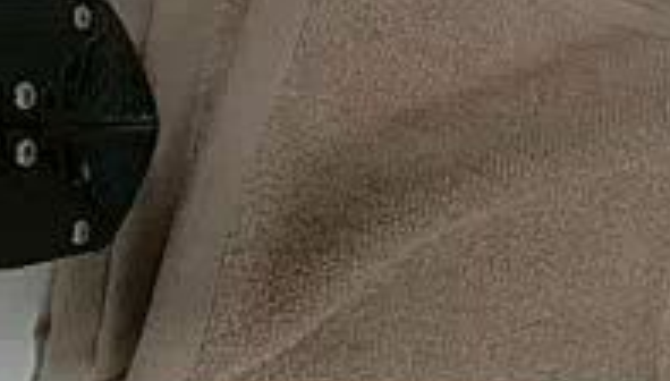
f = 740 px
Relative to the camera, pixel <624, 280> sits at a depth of 285 mm.
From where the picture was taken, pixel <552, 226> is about 274 mm away.
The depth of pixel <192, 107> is 235 mm.
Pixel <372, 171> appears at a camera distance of 254 mm.
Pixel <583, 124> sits 262 mm from the camera.
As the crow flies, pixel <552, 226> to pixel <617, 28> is 78 mm.
